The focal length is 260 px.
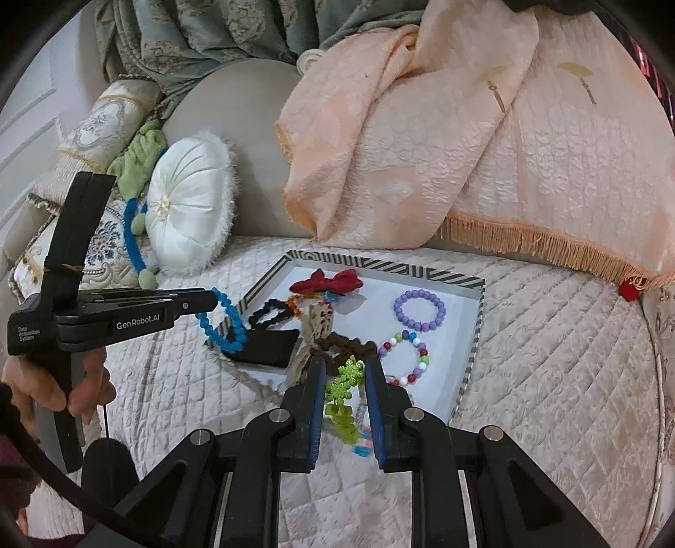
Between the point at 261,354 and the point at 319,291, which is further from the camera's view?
the point at 319,291

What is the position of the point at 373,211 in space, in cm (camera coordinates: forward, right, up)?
(42.6, 5.7, 15.0)

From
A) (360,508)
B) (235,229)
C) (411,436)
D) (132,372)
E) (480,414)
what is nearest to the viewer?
(411,436)

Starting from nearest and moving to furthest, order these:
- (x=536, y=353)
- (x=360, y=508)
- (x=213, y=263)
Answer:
(x=360, y=508) < (x=536, y=353) < (x=213, y=263)

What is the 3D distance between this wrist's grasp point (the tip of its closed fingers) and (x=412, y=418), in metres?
0.059

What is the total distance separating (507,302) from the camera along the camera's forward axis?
0.301 m

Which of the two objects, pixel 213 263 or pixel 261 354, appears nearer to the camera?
pixel 261 354

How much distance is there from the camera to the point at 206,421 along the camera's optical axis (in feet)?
0.919

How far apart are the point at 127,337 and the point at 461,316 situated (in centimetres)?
33.6

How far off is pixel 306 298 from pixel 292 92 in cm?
42.3

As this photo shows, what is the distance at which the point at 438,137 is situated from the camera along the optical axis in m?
0.296

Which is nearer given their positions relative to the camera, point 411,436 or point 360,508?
point 411,436

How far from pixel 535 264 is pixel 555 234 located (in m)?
0.069

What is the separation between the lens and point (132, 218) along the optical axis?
0.608 meters

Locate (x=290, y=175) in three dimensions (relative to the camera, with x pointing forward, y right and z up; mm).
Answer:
(433, -89, 227)

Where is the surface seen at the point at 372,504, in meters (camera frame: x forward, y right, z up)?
(0.180, 0.030, -0.185)

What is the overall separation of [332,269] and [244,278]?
20.0 cm

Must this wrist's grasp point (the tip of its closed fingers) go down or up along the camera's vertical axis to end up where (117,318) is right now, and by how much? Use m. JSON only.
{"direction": "up", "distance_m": 0.026}

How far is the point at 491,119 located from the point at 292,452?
39.2cm

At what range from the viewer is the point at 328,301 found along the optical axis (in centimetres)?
36.8

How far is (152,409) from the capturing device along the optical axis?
0.305 metres

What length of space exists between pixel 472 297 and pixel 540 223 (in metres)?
0.161

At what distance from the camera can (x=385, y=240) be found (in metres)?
0.434

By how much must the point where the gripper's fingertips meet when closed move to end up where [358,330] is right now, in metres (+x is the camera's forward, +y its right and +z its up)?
(0.203, 0.023, -0.003)

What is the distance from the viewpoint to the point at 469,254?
15.24 inches

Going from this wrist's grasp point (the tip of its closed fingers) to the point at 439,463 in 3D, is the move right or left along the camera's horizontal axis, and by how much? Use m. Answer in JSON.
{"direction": "right", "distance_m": 0.025}

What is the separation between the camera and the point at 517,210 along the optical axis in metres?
0.291
